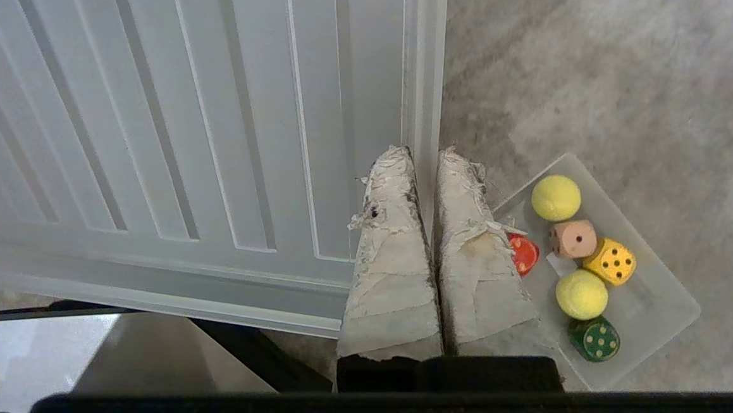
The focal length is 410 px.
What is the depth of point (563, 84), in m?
0.624
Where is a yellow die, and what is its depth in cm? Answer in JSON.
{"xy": [610, 261], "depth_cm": 54.5}
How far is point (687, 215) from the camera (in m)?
0.599
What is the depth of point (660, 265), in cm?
52.3
